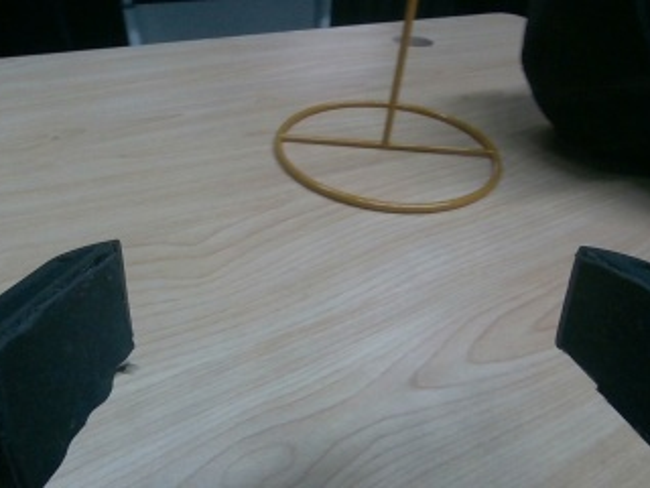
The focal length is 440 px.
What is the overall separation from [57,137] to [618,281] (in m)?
0.34

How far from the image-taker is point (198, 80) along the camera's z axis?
405 mm

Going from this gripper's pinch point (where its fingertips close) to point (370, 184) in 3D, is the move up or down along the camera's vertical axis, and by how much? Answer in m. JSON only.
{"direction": "up", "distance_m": 0.045}

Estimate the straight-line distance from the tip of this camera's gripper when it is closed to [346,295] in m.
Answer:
0.10

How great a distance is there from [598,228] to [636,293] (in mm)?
214

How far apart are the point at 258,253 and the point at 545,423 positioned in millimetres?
143

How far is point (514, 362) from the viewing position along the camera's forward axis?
184 mm

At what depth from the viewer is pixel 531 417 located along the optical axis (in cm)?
16.5

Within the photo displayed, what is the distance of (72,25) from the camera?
1354mm

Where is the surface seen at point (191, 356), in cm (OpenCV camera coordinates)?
(-5.4, 4.5, 17.4)

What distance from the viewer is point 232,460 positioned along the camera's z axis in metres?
0.14

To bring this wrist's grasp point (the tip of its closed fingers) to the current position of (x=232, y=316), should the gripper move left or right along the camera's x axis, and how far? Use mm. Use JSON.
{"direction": "left", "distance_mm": 45}

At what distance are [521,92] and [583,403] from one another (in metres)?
0.34

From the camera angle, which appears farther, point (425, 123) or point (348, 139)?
point (425, 123)

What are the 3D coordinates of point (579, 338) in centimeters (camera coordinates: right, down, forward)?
(5.1, 1.9, 9.0)

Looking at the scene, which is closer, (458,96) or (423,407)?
(423,407)

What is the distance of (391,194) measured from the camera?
27.4 cm

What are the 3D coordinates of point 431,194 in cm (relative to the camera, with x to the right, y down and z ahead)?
(6.6, -3.1, 27.7)

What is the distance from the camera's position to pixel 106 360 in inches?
3.05

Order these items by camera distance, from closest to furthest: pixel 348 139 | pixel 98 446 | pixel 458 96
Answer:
1. pixel 98 446
2. pixel 348 139
3. pixel 458 96

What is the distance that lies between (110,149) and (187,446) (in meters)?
0.23

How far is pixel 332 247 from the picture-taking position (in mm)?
233

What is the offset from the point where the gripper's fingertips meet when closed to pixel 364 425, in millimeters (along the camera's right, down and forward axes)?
(10, 58, 45)

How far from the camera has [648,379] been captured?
7.6cm

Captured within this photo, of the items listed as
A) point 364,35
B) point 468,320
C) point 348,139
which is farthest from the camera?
point 364,35

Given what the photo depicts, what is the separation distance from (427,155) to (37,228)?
250 mm

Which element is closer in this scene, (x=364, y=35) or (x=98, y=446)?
(x=98, y=446)
